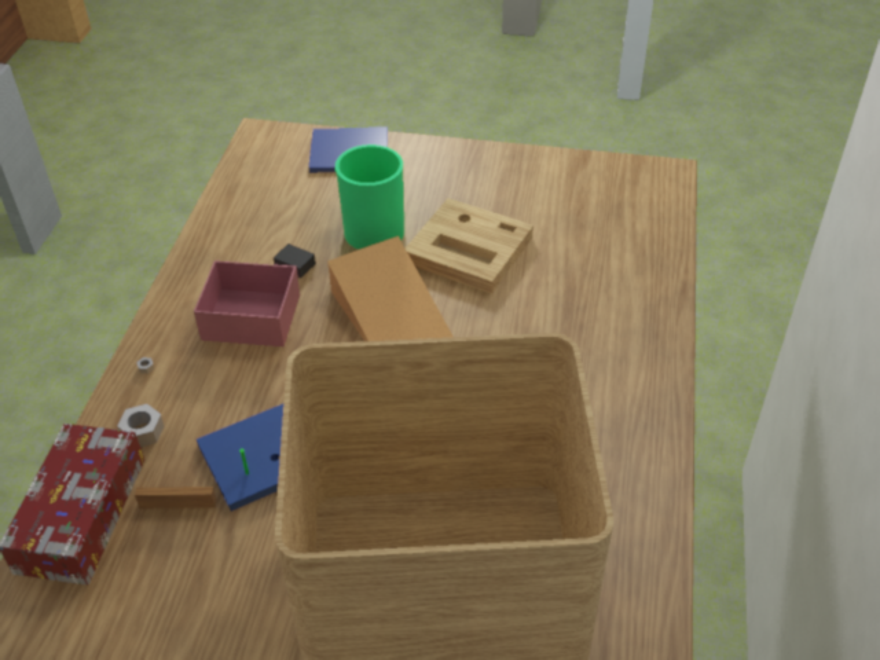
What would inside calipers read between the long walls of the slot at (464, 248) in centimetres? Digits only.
2.5
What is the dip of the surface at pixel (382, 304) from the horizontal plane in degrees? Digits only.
19
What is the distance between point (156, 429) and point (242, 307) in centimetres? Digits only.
20.5
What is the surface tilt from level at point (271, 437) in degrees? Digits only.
0
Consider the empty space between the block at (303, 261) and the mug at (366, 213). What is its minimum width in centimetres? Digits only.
5.3
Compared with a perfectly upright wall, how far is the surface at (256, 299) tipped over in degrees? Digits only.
88
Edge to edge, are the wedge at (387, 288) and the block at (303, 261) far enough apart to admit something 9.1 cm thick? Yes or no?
no
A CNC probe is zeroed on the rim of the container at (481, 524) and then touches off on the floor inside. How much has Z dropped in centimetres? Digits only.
21.3
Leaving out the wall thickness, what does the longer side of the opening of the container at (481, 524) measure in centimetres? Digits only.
23.4
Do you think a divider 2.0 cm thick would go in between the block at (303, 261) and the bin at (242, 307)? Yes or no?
yes
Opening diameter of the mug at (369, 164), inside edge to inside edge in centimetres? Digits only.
7.3
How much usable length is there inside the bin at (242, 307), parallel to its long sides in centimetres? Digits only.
9.4
